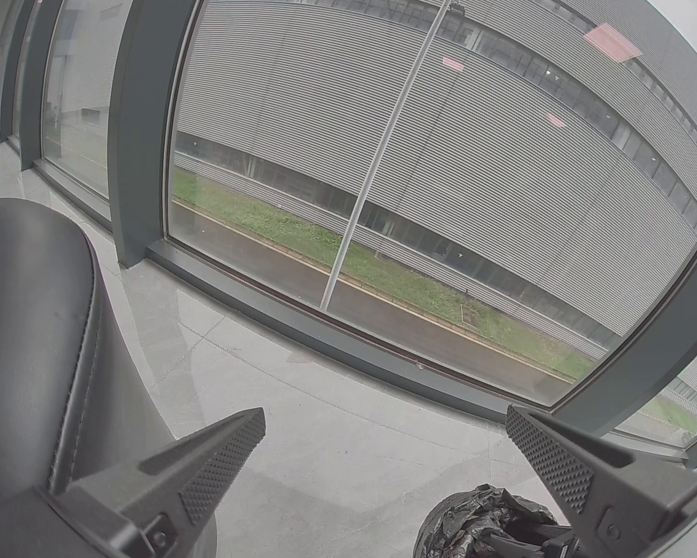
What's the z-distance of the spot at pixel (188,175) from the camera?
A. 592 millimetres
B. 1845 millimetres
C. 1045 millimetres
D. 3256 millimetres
A
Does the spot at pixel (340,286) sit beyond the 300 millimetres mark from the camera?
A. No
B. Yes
B
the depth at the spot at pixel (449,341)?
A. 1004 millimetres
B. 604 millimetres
B
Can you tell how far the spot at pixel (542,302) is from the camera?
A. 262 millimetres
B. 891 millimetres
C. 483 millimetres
C
